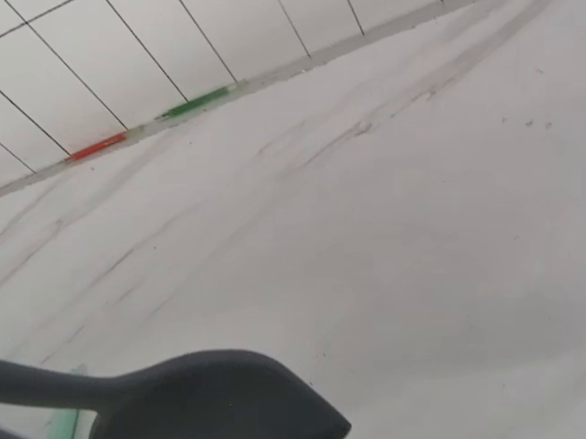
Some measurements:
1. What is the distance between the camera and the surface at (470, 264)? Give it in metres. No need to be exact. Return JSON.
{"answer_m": 0.38}
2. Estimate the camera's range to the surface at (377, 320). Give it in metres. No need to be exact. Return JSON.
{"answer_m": 0.39}
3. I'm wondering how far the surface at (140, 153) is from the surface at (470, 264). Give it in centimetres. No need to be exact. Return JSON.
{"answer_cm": 35}
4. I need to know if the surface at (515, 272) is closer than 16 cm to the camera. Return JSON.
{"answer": false}
